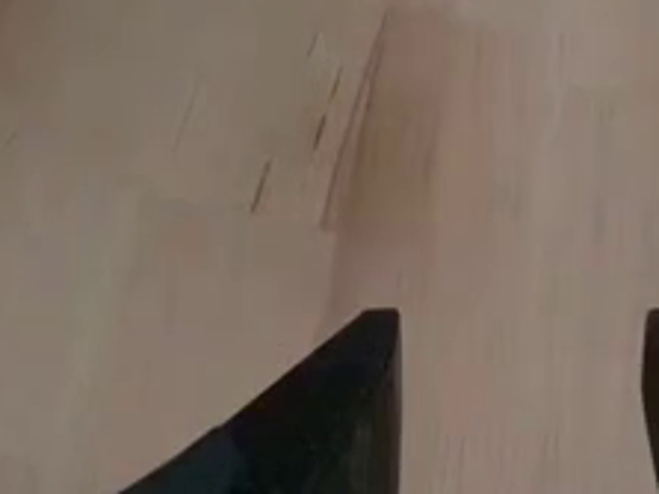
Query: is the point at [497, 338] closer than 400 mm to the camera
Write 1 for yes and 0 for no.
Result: 1
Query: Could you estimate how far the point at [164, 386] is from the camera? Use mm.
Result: ~213 mm
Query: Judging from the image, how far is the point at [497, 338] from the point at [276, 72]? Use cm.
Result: ~8.9 cm
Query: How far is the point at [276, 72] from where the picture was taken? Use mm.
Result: ~249 mm
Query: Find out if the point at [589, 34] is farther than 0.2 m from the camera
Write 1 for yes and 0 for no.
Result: 1
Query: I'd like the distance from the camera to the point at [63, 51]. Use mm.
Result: ~244 mm
